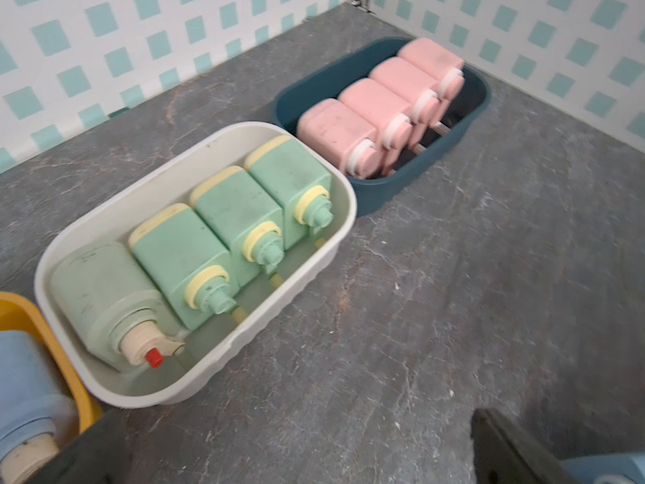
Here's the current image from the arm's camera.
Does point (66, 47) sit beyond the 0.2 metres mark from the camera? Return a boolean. true
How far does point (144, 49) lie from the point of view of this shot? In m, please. 0.453
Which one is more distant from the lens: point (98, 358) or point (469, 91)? point (469, 91)
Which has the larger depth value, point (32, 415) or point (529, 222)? point (529, 222)
